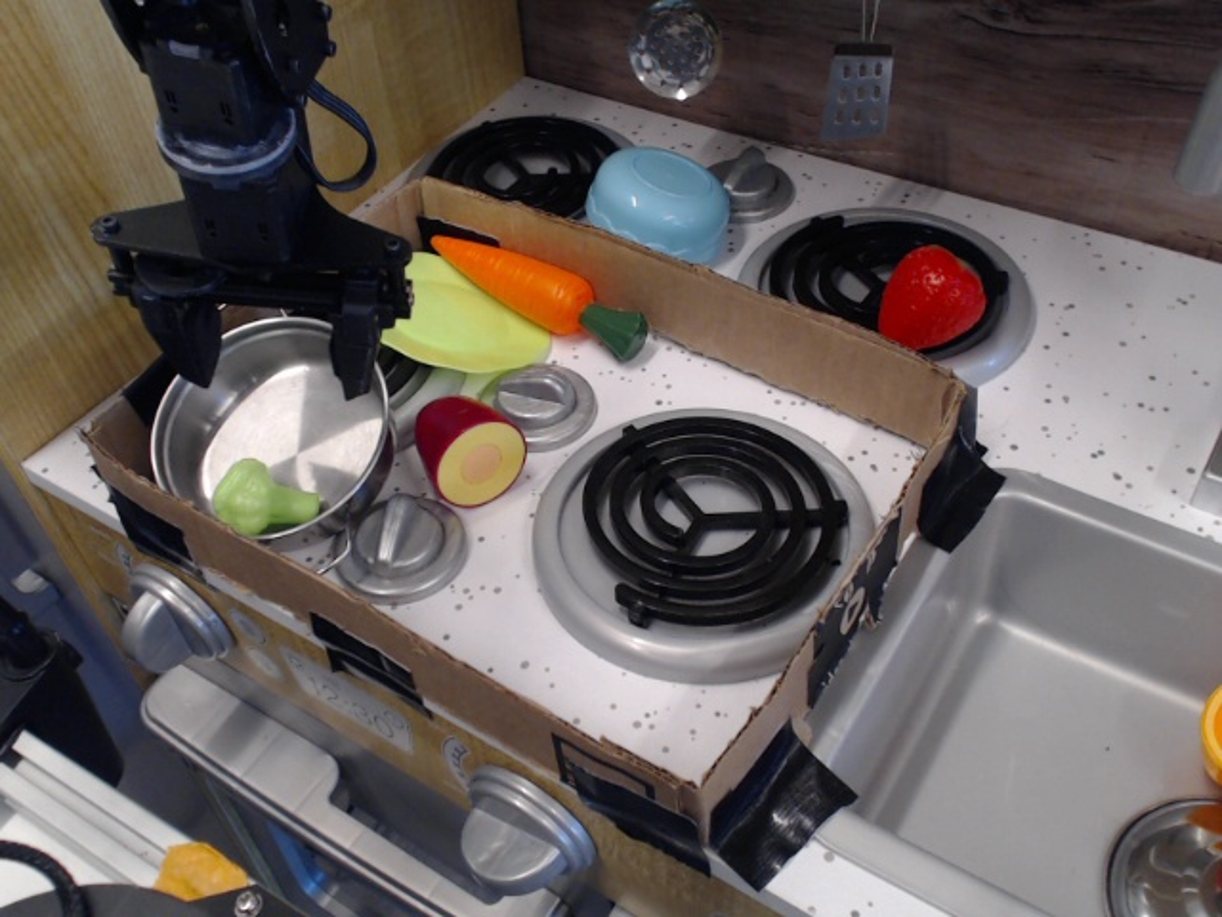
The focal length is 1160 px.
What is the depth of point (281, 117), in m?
0.345
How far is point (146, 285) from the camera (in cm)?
38.2
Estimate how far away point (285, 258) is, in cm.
37.0
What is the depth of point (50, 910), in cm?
27.5
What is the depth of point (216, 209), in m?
0.353
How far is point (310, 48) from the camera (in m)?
0.335
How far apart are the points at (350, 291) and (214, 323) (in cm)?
7.2
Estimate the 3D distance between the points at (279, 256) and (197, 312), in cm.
5.9
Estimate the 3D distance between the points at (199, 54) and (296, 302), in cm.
10.1
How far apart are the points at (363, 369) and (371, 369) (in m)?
0.003
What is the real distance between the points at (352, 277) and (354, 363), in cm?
3.3
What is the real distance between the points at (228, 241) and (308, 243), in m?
0.026
